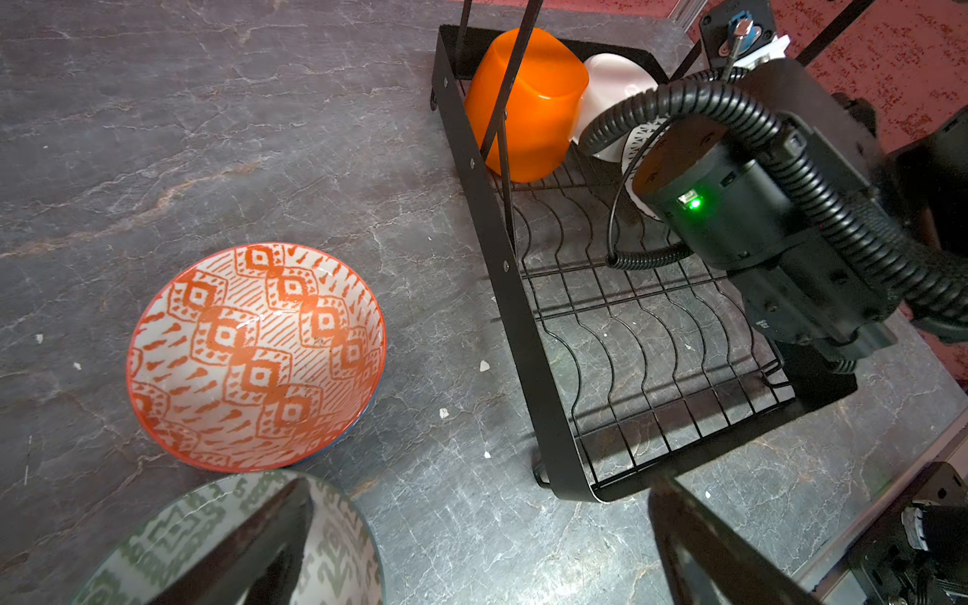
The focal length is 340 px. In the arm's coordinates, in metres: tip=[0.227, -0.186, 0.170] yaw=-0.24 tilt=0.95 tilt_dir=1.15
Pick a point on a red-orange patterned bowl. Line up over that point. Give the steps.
Red-orange patterned bowl: at (257, 354)
Spot straight below the gripper: (417, 490)
Error right in the image ≈ -0.110 m
Error up in the image ≈ 0.074 m
Image right, in the arm's axes = (cos(yaw), sin(yaw)) = (cos(-0.24), sin(-0.24)) = (0.971, -0.238)
Image up, in the arm's axes = (-sin(yaw), cos(yaw)) = (0.238, 0.971)
Move = error right × image right + error up × image up = -0.110 × (0.971, -0.238) + 0.074 × (0.238, 0.971) = (-0.089, 0.098) m
Target = tip + move = (0.227, -0.186) + (-0.089, 0.098) = (0.138, -0.088) m
Distance to move = √((-0.089)² + 0.098²) = 0.132 m
Lined up before the move (within 0.02 m)? 0.132 ≥ 0.02, so no
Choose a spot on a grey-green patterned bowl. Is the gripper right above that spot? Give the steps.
Grey-green patterned bowl: at (139, 576)
Spot straight below the gripper: (417, 490)
Error right in the image ≈ -0.121 m
Error up in the image ≈ -0.029 m
Image right, in the arm's axes = (cos(yaw), sin(yaw)) = (cos(-0.24), sin(-0.24)) = (0.971, -0.238)
Image up, in the arm's axes = (-sin(yaw), cos(yaw)) = (0.238, 0.971)
Move = error right × image right + error up × image up = -0.121 × (0.971, -0.238) + (-0.029) × (0.238, 0.971) = (-0.124, 0.001) m
Target = tip + move = (0.227, -0.186) + (-0.124, 0.001) = (0.103, -0.185) m
Distance to move = √((-0.124)² + 0.001²) = 0.124 m
Lined up (within 0.02 m)? 0.124 ≥ 0.02, so no
